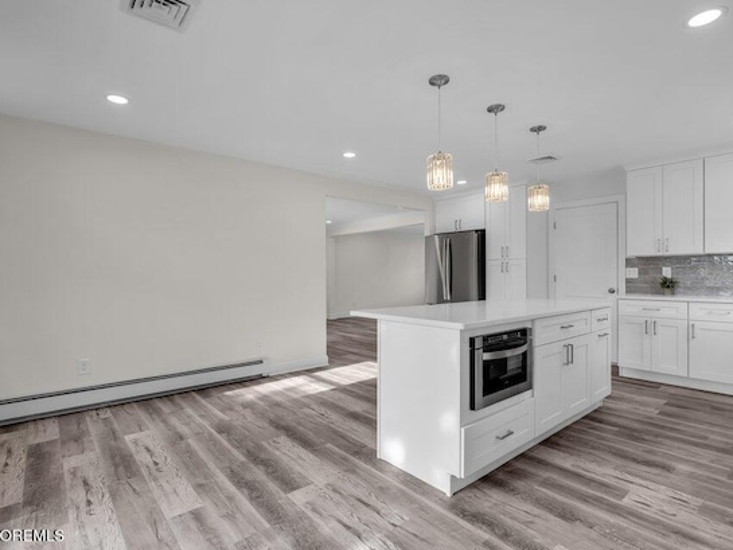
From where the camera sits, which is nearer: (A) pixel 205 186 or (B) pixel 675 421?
(B) pixel 675 421

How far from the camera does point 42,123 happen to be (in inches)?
125

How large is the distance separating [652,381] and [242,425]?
4.13 meters

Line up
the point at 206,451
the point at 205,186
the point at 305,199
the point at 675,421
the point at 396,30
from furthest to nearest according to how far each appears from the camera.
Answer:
1. the point at 305,199
2. the point at 205,186
3. the point at 675,421
4. the point at 206,451
5. the point at 396,30

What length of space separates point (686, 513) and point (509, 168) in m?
3.65

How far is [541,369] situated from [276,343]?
114 inches

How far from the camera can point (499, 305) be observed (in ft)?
9.47

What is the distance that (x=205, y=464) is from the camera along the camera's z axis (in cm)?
239

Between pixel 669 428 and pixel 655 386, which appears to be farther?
pixel 655 386

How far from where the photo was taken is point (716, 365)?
3821mm

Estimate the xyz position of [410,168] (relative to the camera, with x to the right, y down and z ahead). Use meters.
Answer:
(0.51, -1.22, 4.64)

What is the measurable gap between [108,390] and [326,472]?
2287 millimetres

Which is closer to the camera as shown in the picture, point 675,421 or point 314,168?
point 675,421

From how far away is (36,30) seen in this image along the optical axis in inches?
78.1

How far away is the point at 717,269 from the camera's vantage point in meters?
4.26

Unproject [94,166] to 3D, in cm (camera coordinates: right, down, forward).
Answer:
(-231, -93, 340)

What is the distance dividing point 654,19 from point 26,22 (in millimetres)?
3016

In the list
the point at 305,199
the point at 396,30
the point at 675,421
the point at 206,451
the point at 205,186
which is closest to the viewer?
the point at 396,30

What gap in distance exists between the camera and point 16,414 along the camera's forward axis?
3059 mm

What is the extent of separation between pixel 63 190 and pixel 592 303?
4267 millimetres

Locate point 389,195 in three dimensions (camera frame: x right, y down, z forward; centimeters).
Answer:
(32, -111, 563)

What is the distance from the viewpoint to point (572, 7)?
6.08ft

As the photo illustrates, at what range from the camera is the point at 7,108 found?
291 centimetres
